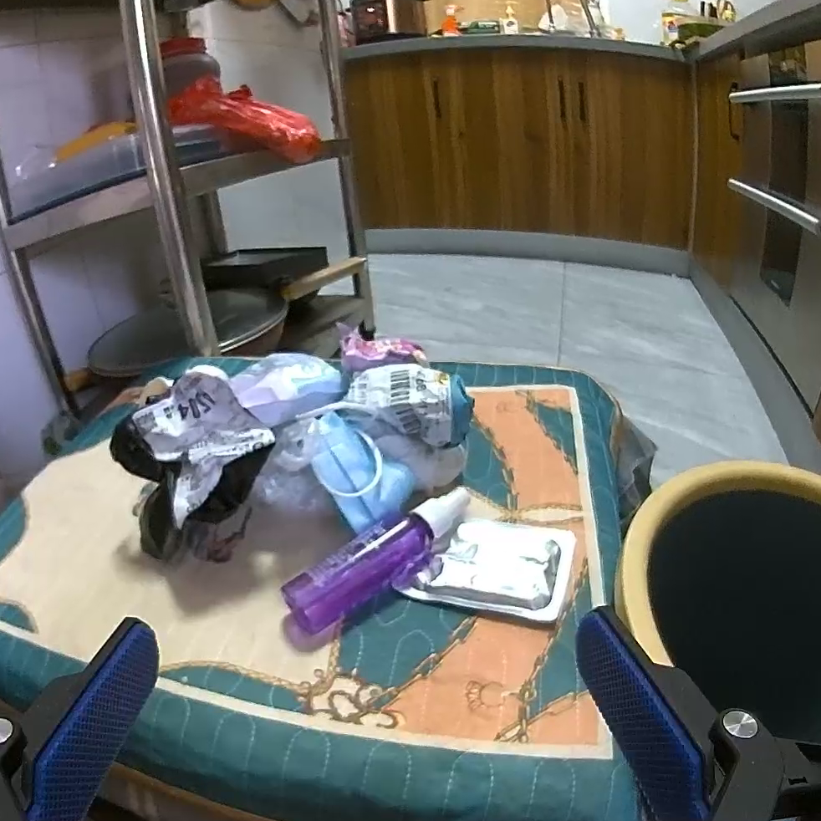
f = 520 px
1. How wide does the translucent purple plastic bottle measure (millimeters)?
36 millimetres
